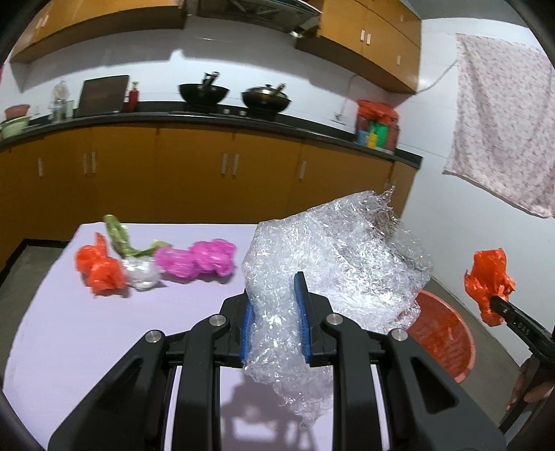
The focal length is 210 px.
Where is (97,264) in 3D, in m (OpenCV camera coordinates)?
(-0.274, 0.059, 0.237)

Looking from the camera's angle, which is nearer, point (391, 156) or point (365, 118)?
point (391, 156)

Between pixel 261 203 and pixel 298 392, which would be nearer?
pixel 298 392

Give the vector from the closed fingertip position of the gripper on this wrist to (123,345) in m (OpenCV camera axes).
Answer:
(-0.194, 0.117, 0.056)

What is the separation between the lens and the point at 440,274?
1311mm

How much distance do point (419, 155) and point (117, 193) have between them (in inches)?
86.15

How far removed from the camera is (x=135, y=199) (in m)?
0.920

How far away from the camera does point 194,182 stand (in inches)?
39.55

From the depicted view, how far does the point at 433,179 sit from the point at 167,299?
1.883m

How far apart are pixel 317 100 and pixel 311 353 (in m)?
1.857

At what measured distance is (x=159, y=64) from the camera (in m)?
1.006

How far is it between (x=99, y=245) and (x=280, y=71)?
1644 millimetres

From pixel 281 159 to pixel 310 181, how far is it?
0.237 metres

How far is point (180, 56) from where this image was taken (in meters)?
1.035

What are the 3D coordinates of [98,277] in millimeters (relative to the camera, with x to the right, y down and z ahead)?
(-267, 78, 229)

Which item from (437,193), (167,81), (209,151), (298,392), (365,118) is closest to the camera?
(298,392)

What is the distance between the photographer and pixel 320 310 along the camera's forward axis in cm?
8.4

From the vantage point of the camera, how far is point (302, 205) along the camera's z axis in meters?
1.295

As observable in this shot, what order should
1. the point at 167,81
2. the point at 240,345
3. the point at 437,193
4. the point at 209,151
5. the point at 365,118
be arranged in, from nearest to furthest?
the point at 240,345
the point at 209,151
the point at 167,81
the point at 437,193
the point at 365,118

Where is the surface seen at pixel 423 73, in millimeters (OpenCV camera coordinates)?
(1354, -1409, 1241)

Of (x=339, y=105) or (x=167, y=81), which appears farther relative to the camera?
(x=339, y=105)

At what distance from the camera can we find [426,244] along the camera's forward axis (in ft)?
4.758

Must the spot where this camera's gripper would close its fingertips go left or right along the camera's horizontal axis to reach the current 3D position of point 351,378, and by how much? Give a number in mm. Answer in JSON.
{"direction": "right", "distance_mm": 22}

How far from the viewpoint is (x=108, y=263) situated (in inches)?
9.27

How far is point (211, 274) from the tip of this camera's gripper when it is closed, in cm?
26.1

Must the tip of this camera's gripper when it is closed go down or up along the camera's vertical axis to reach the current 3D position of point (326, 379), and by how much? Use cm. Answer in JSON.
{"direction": "down", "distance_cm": 5.7}

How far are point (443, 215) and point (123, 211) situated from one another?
2153 mm
